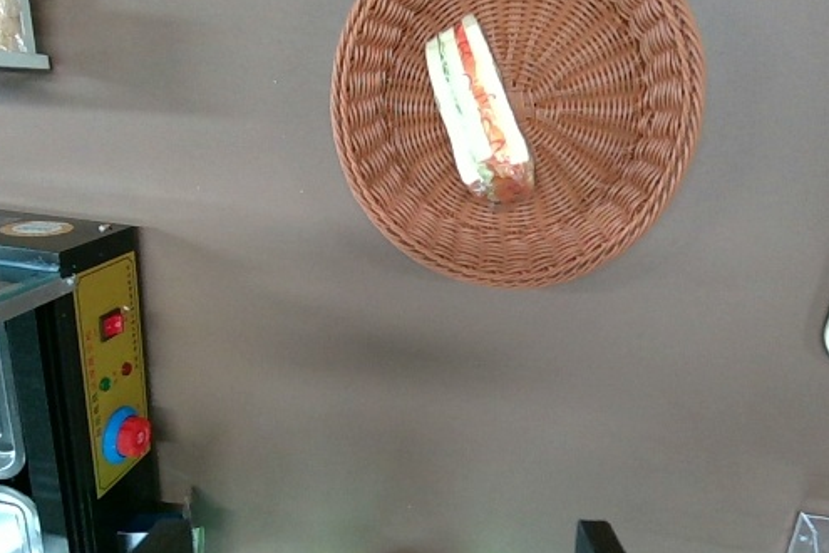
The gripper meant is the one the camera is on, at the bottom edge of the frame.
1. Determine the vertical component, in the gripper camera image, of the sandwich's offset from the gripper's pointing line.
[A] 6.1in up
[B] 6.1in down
[A]
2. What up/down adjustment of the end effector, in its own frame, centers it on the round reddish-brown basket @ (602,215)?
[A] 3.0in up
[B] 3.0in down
[A]
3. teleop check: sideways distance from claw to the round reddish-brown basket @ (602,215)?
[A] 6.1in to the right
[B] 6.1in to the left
[A]
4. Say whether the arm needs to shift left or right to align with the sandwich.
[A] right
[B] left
[A]
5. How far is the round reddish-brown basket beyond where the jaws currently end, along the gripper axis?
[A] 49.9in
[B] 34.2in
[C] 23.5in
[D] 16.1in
[D]
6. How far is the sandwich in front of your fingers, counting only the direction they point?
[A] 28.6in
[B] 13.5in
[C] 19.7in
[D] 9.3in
[B]
